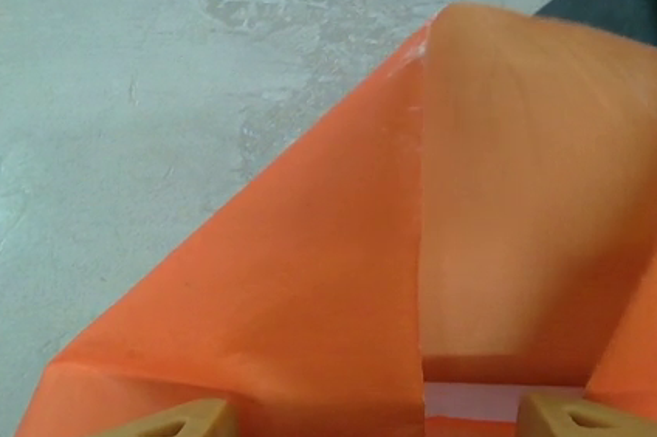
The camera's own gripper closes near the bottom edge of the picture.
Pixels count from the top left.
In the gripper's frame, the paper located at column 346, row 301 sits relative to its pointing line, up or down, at 0.019 meters up.
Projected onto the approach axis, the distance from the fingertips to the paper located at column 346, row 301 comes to 0.006 meters.
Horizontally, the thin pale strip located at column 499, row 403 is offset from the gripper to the right.
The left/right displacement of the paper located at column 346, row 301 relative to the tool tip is 0.004 meters to the left.
